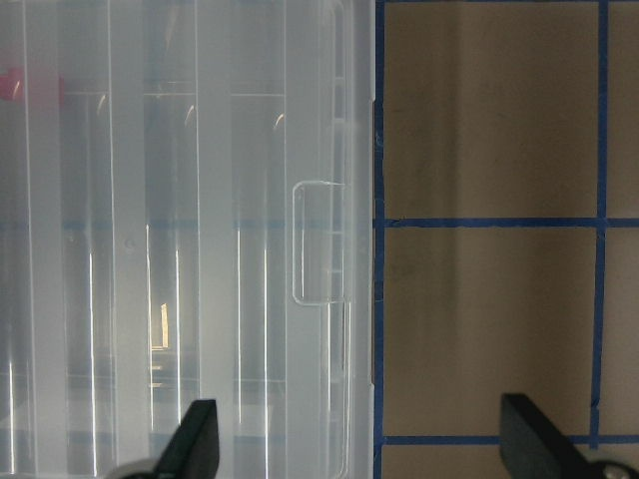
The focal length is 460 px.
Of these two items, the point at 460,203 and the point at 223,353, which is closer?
the point at 223,353

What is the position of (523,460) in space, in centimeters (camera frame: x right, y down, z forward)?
(5.6, 6.2, 12.9)

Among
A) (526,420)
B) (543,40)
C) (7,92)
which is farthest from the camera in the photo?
(543,40)

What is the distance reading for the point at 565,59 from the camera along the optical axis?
488mm

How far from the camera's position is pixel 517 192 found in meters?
0.496

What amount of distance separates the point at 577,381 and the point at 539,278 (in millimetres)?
122

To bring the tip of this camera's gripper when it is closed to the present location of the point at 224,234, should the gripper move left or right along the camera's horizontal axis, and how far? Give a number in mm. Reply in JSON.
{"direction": "left", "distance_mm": 104}

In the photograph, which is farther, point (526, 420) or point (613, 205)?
point (613, 205)

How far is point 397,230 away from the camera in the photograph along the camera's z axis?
499mm

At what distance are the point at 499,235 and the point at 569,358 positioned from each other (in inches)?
6.17

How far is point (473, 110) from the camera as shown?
492 mm

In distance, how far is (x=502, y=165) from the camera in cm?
49.5

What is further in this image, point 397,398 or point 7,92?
point 397,398

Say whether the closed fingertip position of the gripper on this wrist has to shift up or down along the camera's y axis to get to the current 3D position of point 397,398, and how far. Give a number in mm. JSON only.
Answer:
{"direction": "down", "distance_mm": 117}

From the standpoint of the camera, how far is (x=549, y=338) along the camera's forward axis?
19.87 inches

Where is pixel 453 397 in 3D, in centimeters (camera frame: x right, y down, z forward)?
(14.5, 17.3, 50.9)

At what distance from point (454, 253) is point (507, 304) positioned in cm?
8.0

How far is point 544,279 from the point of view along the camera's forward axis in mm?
501

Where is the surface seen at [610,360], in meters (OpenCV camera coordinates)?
(0.316, 0.133, 0.505)

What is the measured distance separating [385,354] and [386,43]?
33.3cm

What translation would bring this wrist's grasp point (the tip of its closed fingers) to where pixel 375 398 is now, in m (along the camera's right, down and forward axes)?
(0.048, 0.117, 0.350)

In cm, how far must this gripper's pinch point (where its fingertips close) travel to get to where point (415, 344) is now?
36.2

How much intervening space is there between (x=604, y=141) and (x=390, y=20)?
26.0cm

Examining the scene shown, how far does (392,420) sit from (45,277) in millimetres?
377

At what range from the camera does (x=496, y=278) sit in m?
0.502

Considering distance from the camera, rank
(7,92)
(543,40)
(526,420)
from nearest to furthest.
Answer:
(526,420)
(7,92)
(543,40)

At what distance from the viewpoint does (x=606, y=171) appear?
49.4cm
